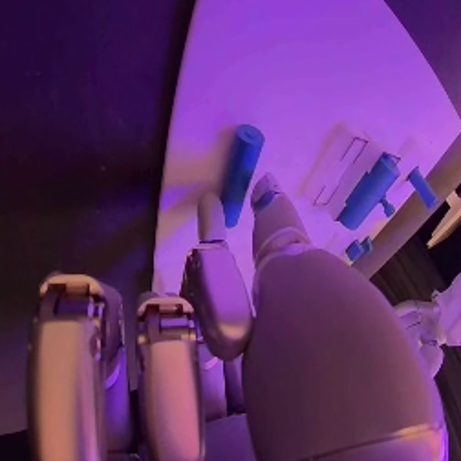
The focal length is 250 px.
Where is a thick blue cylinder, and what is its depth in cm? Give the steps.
Location: (372, 187)
Endpoints: (344, 225), (393, 159)
Size in the image = sqrt((393 - 344)**2 + (225 - 159)**2) = 82 px
True size ~ 6.4 cm
Depth = focal length * true size / size in the image = 250 * 6.4 / 82 = 19.5 cm
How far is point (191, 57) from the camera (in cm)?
8.1
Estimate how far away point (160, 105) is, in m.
0.09
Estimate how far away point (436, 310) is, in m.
0.36
